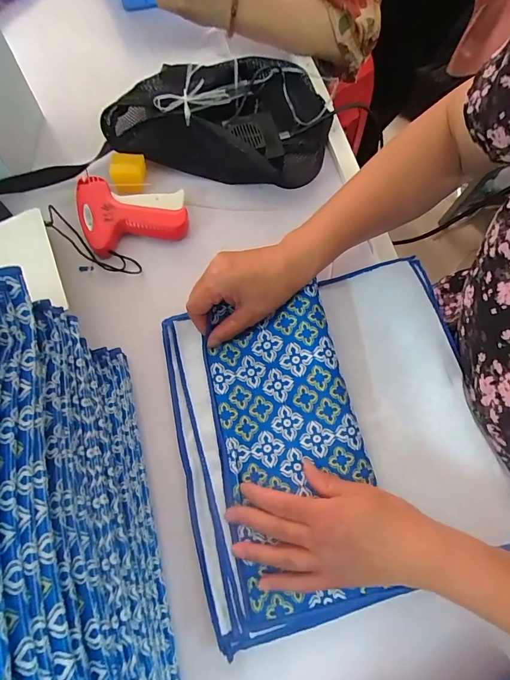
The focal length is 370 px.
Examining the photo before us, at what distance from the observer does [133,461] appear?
331 millimetres

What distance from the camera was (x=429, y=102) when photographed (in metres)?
1.424

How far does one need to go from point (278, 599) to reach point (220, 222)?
39.5cm

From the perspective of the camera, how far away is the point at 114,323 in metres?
0.411

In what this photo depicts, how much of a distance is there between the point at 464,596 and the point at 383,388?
179 mm

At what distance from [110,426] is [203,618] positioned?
7.11 inches

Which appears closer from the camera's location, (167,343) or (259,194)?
(167,343)

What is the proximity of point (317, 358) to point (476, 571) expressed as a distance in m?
0.201

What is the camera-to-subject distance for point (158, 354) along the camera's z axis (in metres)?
0.407

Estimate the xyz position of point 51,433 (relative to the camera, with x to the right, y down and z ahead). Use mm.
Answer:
(-140, 64, 253)

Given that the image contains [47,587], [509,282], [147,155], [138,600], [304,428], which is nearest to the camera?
[47,587]

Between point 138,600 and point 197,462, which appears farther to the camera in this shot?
point 197,462

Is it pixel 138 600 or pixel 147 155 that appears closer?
pixel 138 600

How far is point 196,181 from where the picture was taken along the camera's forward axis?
463 mm

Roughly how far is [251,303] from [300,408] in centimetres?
11.0

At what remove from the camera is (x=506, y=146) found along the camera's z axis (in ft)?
0.895

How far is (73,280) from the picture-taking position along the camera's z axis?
1.358 feet

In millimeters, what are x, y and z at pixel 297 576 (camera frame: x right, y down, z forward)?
(36, 197, 307)

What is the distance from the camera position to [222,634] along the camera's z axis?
11.66 inches

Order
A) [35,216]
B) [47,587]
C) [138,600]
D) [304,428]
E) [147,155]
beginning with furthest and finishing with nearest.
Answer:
[147,155], [35,216], [304,428], [138,600], [47,587]

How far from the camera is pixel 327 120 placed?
48.2 centimetres

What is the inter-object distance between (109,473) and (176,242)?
26.2 cm

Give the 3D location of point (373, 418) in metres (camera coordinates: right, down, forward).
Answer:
(0.121, 0.080, 0.376)
